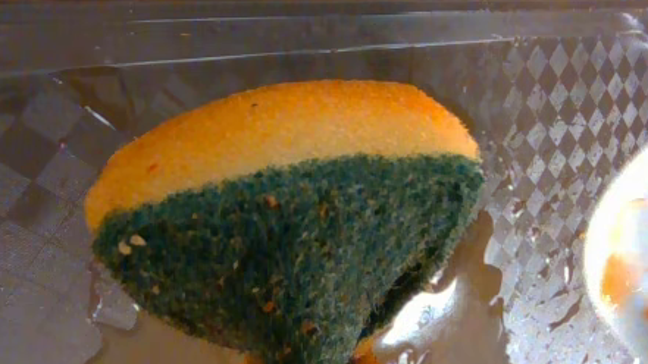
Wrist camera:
[request] How do the surface at x=625, y=56 and the surface at x=494, y=50 compare, which is closer to the camera?
[reply] The surface at x=494, y=50.
[request] In terms of depth, which comes first from the camera: the surface at x=168, y=213 or the surface at x=484, y=15?
[reply] The surface at x=168, y=213.
[request] For this photo, is the surface at x=60, y=34 or the surface at x=249, y=256 closer to the camera?
[reply] The surface at x=249, y=256.
